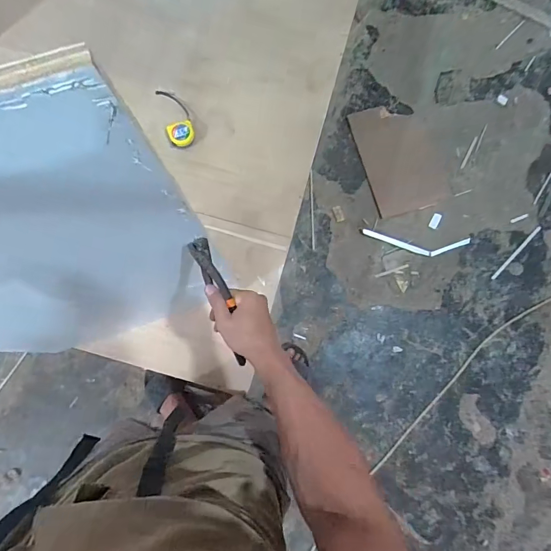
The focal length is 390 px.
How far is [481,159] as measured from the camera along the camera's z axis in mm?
1450

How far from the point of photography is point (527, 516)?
4.142ft

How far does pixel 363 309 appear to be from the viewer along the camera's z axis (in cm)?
137.0

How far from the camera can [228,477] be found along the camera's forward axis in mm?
434

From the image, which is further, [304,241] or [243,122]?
[304,241]

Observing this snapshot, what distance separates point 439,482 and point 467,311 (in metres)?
0.580

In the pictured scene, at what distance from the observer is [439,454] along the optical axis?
1.298m

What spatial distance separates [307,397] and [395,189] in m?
1.132

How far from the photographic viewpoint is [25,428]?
4.332 feet

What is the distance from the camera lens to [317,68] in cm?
112.1

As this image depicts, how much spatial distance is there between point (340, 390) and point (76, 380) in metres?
0.907

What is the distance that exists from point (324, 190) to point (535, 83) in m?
0.937

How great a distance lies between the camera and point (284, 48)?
3.748ft

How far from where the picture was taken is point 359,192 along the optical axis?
1439mm

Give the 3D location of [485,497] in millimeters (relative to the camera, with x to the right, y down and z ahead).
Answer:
(692, 731, 1277)

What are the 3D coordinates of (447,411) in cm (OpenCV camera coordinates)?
(58.8, 46.4, 132.0)

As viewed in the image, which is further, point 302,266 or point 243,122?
point 302,266

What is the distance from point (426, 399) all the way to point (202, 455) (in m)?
1.073

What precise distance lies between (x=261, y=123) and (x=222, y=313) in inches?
27.76

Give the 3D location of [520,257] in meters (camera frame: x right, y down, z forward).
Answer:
(0.896, -0.064, 1.412)
